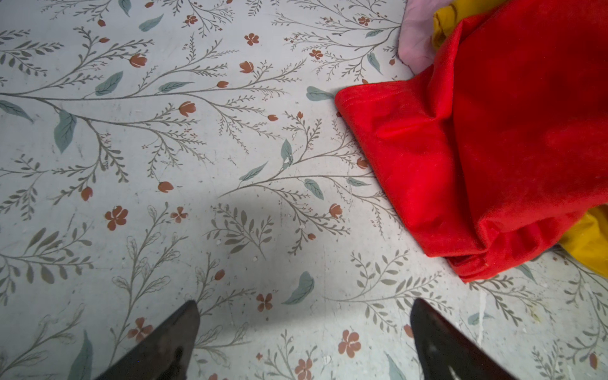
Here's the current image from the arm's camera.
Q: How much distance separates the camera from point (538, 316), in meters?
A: 0.18 m
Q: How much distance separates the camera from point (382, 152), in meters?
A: 0.19 m
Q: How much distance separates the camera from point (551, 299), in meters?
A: 0.18 m
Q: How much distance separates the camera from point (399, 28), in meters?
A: 0.28 m
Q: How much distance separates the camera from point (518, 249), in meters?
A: 0.16 m
